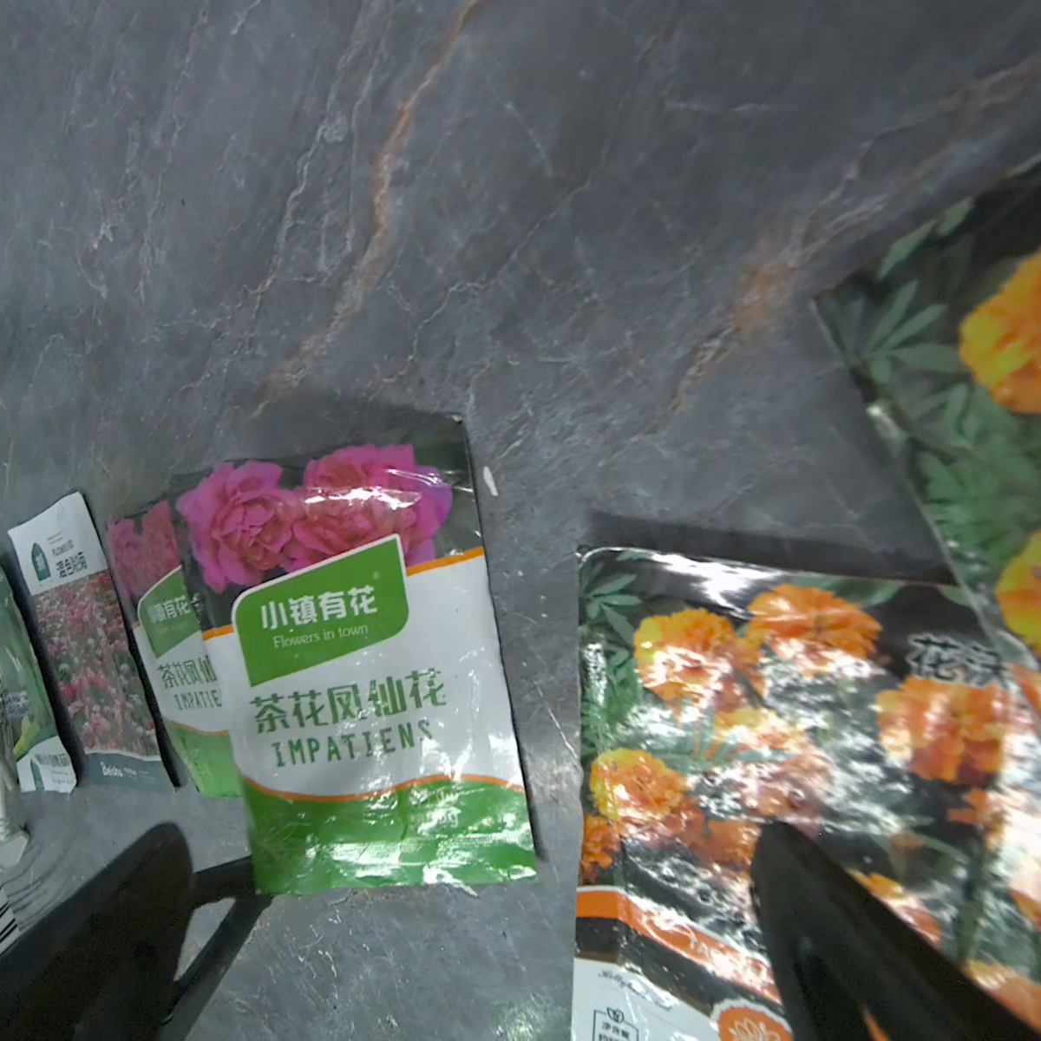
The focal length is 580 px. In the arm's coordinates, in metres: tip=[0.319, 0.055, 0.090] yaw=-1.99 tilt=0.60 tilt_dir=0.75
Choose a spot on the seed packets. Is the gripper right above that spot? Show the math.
Seed packets: at (381, 685)
Where the gripper would land: (631, 657)
Error right in the image ~ -0.074 m
Error up in the image ~ -0.022 m
Image right, in the arm's axes = (cos(yaw), sin(yaw)) = (cos(-1.99), sin(-1.99)) = (-0.407, -0.913)
Image up, in the arm's axes = (-sin(yaw), cos(yaw)) = (0.913, -0.407)
Move = error right * image right + error up * image up = -0.074 * (-0.407, -0.913) + (-0.022) * (0.913, -0.407) = (0.010, 0.077) m
Target = tip + move = (0.319, 0.055) + (0.010, 0.077) = (0.329, 0.132) m
Length of the move = sqrt(0.010**2 + 0.077**2) = 0.078 m
Lined up (within 0.02 m)? 0.078 >= 0.02, so no
